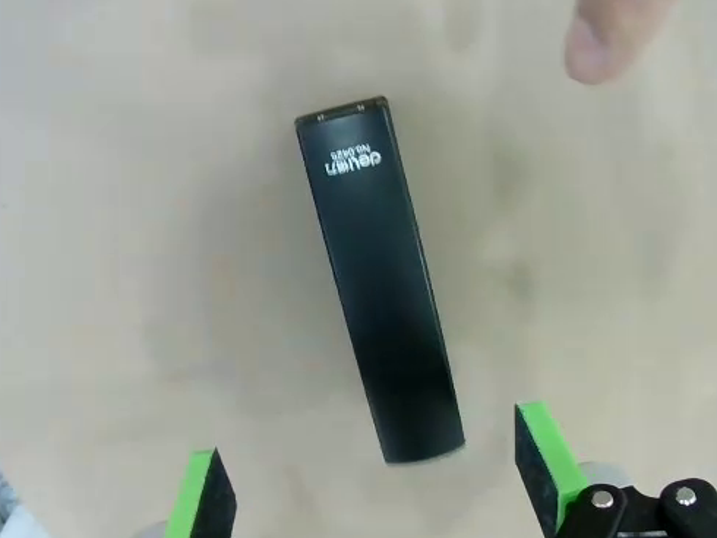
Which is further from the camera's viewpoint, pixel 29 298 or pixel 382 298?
pixel 29 298

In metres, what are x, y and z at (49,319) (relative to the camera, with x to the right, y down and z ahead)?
(-0.132, 0.021, 0.200)

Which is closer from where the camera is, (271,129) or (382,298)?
(382,298)

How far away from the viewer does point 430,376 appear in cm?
15.8

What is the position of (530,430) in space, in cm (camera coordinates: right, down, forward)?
(4.3, 4.0, 12.3)

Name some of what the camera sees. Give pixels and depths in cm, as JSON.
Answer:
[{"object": "stapler", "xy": [378, 279], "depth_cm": 15.4}]

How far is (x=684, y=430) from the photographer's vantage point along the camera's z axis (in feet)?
0.778

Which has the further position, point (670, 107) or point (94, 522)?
point (94, 522)

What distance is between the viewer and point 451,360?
21.4 centimetres

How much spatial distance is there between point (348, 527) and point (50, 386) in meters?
0.159

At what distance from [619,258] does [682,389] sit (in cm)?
8.8

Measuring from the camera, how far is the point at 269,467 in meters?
0.229

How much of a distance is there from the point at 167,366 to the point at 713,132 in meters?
0.253

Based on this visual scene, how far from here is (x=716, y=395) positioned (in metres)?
0.231

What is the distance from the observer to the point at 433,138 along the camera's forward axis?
185 millimetres

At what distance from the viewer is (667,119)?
0.185 meters

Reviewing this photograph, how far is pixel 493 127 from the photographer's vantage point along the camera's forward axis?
18.4 centimetres

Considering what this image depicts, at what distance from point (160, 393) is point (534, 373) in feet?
0.532
